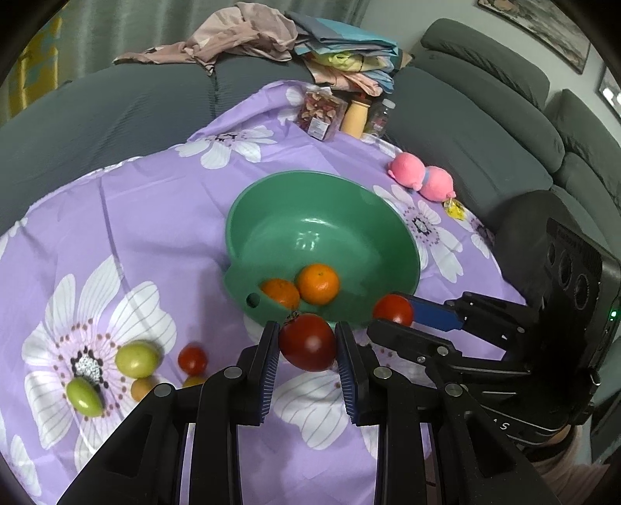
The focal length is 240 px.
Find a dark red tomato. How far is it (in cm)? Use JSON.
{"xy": [306, 342], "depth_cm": 10.5}
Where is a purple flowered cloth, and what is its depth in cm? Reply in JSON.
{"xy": [155, 217], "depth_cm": 28.0}
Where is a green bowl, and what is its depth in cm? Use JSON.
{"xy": [271, 202], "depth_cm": 28.4}
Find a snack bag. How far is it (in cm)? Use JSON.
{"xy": [318, 116], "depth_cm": 50.2}
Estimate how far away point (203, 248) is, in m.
0.27
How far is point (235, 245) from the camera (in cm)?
21.6
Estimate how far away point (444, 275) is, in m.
0.37
